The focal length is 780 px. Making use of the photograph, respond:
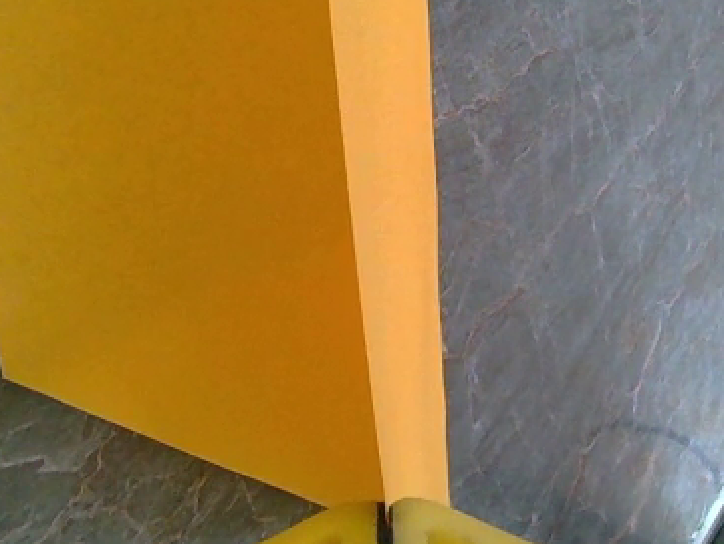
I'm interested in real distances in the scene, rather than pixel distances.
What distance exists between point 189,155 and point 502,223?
13.2 cm

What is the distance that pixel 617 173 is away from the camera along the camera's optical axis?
250mm

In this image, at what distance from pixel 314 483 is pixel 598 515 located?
23.7cm

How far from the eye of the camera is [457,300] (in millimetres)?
188

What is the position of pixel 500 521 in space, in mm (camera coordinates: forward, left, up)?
(229, -41, -73)

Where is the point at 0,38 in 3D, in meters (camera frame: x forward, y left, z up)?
(0.082, 0.038, 0.024)

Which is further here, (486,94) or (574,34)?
(574,34)

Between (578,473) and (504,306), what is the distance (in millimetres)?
95

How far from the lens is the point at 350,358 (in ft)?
0.26

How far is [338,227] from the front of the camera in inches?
2.91

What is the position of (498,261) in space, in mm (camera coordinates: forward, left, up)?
(201, -35, 3)

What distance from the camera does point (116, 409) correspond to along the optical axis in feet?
0.31

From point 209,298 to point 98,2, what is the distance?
0.102 feet

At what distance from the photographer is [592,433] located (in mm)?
273

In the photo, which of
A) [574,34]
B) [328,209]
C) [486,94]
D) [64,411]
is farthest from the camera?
[574,34]

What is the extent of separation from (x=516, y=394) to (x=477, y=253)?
2.08 inches

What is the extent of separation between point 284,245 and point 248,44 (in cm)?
1.9

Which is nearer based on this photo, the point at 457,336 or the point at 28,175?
the point at 28,175

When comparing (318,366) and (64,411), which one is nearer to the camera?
(318,366)

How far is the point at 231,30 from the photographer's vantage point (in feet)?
0.23

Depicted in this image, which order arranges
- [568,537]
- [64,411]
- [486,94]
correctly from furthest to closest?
1. [568,537]
2. [486,94]
3. [64,411]

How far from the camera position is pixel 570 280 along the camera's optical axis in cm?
23.7

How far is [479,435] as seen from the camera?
0.21 m
